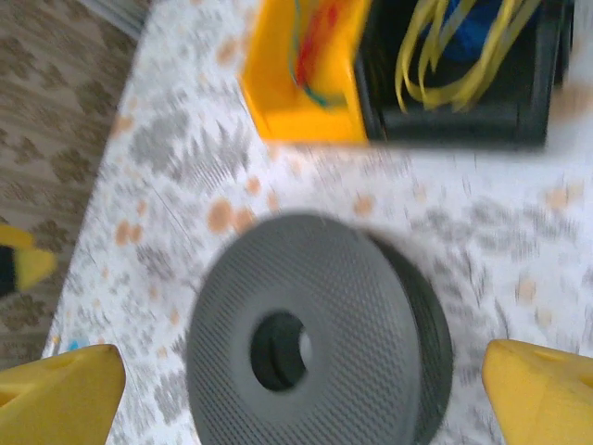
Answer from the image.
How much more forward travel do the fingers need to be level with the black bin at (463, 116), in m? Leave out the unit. 0.171
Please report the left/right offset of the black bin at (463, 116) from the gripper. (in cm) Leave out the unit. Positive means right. 10.7
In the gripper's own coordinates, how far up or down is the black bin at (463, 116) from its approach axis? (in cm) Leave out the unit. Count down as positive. -3.5
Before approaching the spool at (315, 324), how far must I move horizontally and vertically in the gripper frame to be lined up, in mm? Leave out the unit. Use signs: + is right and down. [10, 87]
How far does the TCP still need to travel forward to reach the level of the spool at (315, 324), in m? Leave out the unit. 0.114
